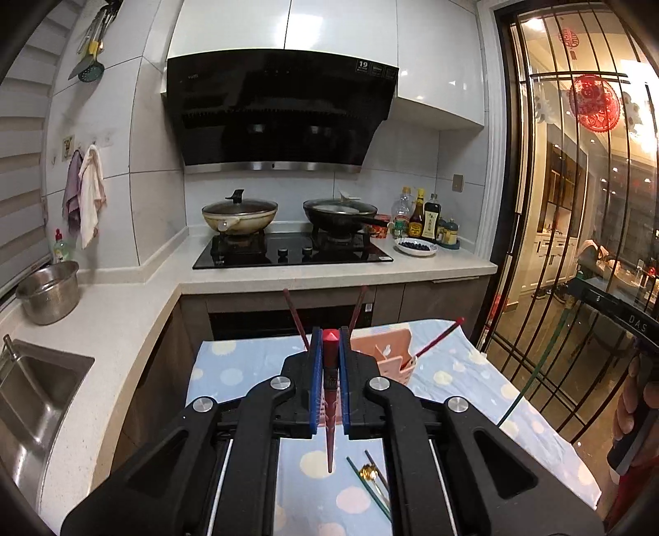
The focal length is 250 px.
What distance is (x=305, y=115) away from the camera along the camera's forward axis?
0.912m

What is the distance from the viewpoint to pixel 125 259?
2.043 feet

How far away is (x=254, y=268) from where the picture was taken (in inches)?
32.93

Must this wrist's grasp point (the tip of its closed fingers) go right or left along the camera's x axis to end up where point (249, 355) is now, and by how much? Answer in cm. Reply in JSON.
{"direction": "left", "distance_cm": 17.7}

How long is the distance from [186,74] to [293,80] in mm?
404

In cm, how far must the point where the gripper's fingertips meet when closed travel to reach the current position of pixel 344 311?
77.3

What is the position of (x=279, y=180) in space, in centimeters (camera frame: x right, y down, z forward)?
(-25.7, -43.8, 120.6)

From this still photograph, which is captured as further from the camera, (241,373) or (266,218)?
(266,218)

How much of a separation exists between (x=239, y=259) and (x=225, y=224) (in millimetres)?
137

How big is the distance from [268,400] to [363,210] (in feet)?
3.275

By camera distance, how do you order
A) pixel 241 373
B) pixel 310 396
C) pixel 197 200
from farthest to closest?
pixel 197 200 > pixel 241 373 > pixel 310 396

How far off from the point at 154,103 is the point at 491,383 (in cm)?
131.0

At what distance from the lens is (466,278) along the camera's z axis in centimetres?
98.6

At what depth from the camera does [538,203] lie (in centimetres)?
169.8

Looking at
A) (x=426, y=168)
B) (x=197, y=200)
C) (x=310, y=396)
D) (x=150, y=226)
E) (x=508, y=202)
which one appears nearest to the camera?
(x=310, y=396)

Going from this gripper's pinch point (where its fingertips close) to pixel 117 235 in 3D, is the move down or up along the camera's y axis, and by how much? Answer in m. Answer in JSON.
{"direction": "up", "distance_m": 0.136}

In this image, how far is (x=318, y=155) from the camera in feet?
3.691

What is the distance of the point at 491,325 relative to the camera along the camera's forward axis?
109.0 centimetres

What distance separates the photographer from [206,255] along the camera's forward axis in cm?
90.3

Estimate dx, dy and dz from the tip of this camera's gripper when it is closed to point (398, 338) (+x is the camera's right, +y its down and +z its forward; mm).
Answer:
(119, 89, 290)

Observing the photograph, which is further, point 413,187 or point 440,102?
point 413,187

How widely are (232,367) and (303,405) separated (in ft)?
1.577

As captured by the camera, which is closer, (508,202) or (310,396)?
(310,396)

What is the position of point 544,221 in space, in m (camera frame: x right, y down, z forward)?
(2.554, -0.552, 2.179)

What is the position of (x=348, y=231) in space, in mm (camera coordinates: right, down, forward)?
(76, -148, 1045)

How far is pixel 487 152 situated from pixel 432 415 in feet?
4.295

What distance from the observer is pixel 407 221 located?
51.60 inches
